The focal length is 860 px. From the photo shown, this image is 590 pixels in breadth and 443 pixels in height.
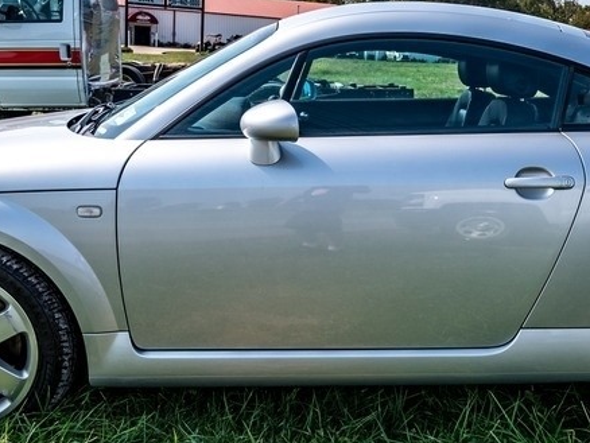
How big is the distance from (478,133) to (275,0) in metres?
47.8

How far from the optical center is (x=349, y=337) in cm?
274

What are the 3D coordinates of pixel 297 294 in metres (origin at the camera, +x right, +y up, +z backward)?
(0.01, -0.23, -2.70)

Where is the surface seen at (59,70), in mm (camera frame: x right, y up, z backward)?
(-2550, 1644, -9813)

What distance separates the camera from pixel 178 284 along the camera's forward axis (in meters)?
2.73

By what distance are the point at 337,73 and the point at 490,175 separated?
664 mm

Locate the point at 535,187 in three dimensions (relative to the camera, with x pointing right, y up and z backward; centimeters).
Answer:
(74, 10, -261)

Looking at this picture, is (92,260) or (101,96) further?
(101,96)

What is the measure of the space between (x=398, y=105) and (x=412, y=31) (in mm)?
261

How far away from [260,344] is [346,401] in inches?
18.7

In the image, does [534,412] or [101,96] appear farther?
[101,96]

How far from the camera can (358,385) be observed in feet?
9.50

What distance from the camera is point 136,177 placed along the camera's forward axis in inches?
108

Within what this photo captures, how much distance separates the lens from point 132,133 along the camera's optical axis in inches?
112

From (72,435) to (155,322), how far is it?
46 centimetres

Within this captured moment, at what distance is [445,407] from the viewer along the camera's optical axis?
3.00 metres

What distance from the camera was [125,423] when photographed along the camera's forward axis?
9.56ft

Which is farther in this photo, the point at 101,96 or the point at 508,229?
the point at 101,96

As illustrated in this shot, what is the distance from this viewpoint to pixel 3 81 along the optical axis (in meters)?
10.1

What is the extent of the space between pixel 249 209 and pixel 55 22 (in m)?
7.86

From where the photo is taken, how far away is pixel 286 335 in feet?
9.05
